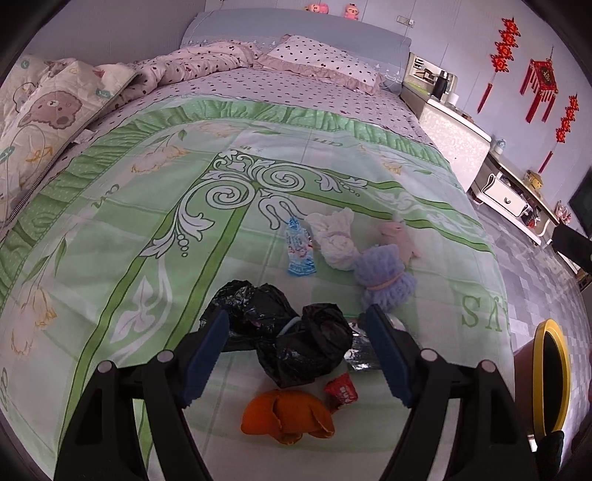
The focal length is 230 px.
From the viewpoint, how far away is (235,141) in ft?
1.32

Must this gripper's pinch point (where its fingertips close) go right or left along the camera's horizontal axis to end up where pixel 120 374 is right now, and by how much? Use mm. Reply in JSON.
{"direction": "left", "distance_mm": 67}

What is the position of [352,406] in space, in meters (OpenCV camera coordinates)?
(0.048, 0.132, 0.158)

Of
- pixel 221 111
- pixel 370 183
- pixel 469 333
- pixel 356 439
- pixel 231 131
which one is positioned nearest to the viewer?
pixel 356 439

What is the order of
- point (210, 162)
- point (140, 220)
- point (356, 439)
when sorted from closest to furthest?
point (356, 439) → point (140, 220) → point (210, 162)

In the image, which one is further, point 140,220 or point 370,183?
point 370,183

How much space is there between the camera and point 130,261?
207mm

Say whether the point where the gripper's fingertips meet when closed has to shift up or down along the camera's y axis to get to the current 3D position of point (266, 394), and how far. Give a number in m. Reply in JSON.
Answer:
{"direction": "down", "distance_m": 0.068}

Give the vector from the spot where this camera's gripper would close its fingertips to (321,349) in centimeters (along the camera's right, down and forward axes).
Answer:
(1.9, 3.4, 2.2)

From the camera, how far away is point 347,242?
0.23m

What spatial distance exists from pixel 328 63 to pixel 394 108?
1.857 feet

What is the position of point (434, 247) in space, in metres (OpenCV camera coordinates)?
(0.205, -0.007, 0.291)

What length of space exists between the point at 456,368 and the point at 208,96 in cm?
84.4

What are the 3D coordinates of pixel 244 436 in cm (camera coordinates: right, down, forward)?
(-4.0, 14.3, 13.1)

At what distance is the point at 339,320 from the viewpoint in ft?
0.57

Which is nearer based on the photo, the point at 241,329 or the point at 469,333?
the point at 241,329

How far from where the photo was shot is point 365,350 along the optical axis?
0.17m

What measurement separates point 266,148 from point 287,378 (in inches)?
15.23

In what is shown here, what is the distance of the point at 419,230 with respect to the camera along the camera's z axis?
310mm

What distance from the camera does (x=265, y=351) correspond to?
15.5 centimetres

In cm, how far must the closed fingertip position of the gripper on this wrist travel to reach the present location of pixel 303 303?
8.9

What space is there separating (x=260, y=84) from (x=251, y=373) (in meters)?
1.06

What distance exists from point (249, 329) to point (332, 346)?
0.218 feet

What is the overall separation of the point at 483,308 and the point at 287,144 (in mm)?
448

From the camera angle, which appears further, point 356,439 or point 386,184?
point 386,184

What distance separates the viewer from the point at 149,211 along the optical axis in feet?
0.84

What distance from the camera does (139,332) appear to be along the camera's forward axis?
16.5 centimetres
